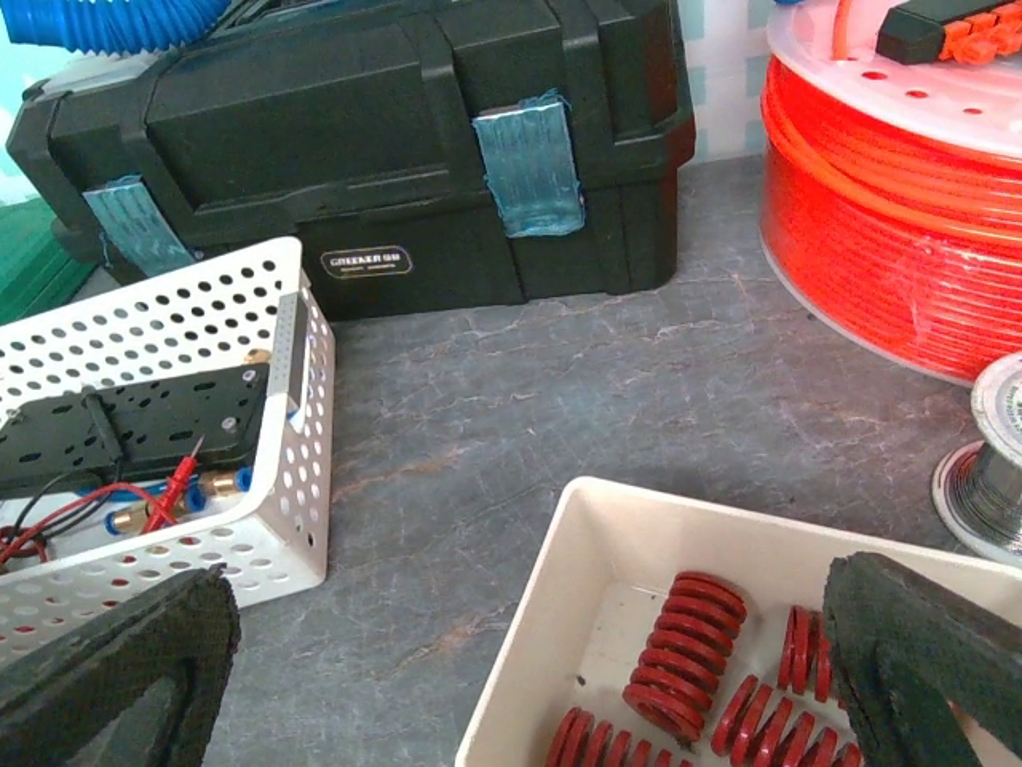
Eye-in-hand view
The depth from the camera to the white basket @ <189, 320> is 40.7cm.
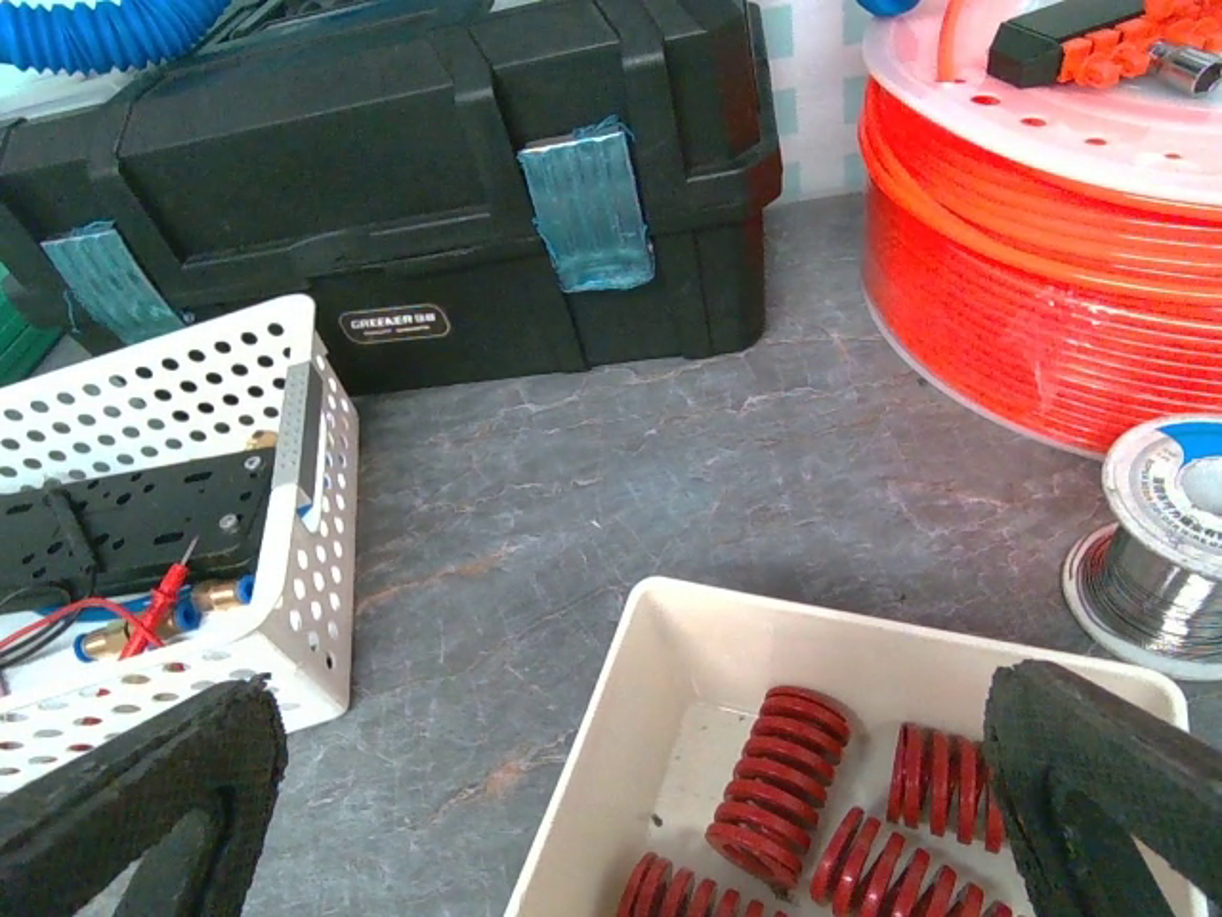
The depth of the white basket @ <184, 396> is 39.9cm.
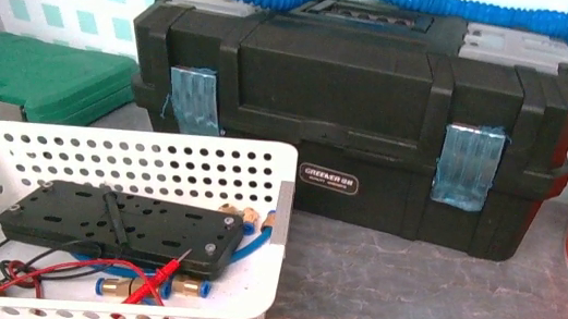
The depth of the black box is 35.2cm.
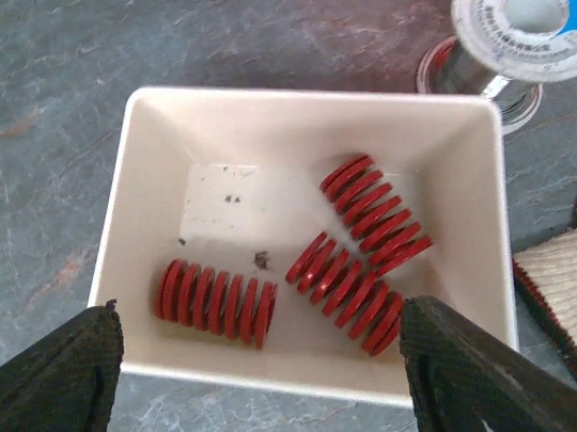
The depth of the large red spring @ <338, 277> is 18.7cm.
